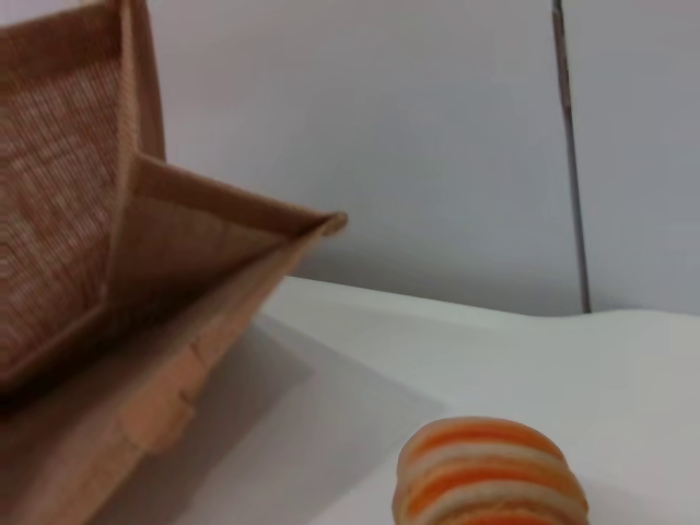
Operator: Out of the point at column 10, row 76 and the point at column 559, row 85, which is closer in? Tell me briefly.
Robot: the point at column 10, row 76
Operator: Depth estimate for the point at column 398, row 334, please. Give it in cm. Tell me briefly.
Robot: Maybe 36.6 cm.
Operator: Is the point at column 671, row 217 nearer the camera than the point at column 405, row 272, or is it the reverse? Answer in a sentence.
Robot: Pretty sure it's the point at column 671, row 217.
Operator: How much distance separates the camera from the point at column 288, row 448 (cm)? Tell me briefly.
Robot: 29.9 cm from the camera.
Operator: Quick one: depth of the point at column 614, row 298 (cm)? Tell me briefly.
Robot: Close to 35.8 cm.
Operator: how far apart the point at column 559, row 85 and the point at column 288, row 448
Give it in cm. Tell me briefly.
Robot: Roughly 21.6 cm.
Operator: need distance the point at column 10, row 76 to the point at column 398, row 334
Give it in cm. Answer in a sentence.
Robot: That's roughly 22.1 cm.
